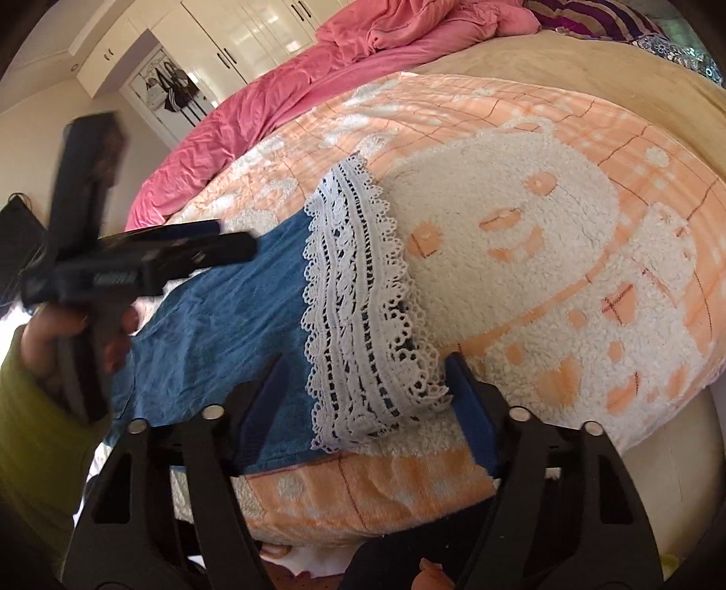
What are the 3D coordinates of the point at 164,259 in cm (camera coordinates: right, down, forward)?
(-9.1, -1.4, 10.4)

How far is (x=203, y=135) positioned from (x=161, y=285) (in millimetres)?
907

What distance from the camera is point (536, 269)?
4.63 inches

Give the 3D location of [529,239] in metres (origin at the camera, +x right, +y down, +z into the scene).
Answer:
(0.088, -0.026, 0.128)

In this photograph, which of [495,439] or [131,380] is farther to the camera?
[131,380]

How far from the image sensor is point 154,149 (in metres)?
2.30

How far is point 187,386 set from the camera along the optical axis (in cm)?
19.8

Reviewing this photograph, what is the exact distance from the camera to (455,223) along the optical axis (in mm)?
158

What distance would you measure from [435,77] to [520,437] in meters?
0.55

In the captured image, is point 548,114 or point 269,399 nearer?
point 269,399

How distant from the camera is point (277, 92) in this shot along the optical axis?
0.66 meters

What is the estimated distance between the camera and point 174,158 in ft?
2.42

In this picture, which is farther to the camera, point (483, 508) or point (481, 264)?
point (481, 264)

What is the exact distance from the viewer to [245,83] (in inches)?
75.75

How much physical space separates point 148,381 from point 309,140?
44.5 centimetres

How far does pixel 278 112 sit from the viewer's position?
689 millimetres

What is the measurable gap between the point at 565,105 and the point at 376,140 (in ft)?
0.74

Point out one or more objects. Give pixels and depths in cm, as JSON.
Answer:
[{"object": "pants", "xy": [218, 326], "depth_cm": 22.3}]
